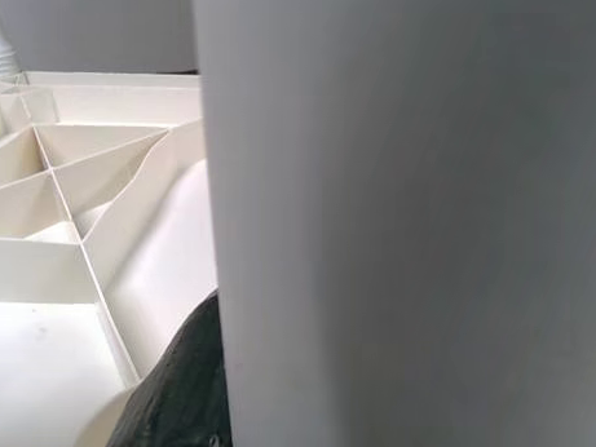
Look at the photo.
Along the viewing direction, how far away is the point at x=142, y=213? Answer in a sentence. From where the picture was taken, the point at x=142, y=213 is about 384 millimetres away.
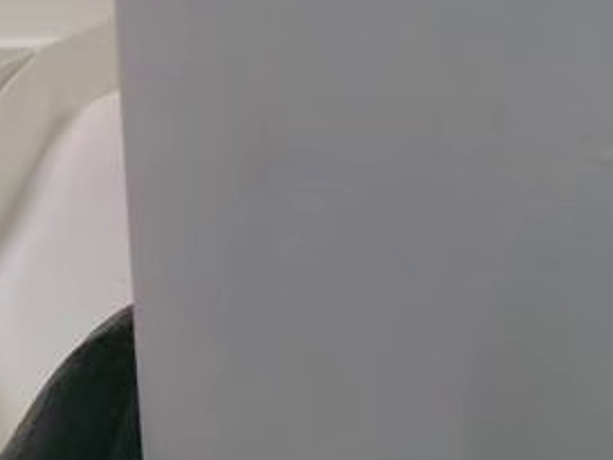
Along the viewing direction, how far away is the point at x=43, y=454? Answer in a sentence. From where the picture was taken, the point at x=43, y=454 is about 63 millimetres away.
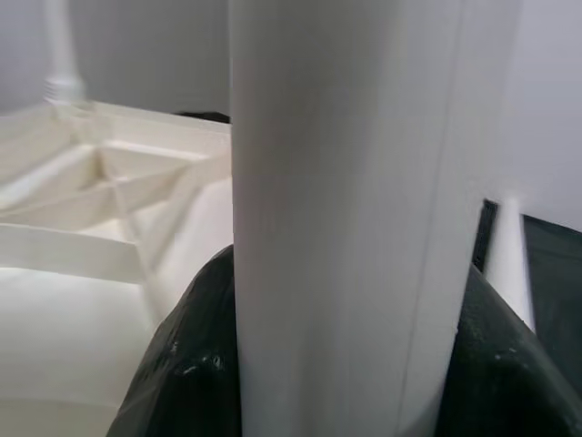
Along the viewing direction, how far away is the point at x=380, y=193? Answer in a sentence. From where the picture was taken, the point at x=380, y=193 is about 52 millimetres away.
